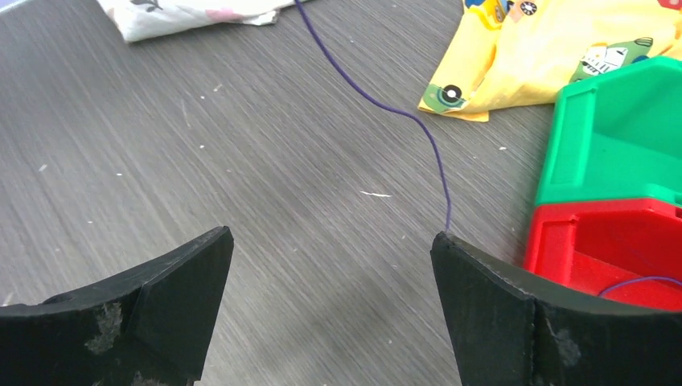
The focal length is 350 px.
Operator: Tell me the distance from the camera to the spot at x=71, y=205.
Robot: 287 millimeters
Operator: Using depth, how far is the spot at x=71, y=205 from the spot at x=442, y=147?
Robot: 320 millimeters
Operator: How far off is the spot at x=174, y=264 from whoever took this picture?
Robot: 102 millimeters
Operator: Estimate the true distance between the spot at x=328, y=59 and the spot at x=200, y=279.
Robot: 290 millimeters
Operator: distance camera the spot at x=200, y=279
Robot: 118 millimeters
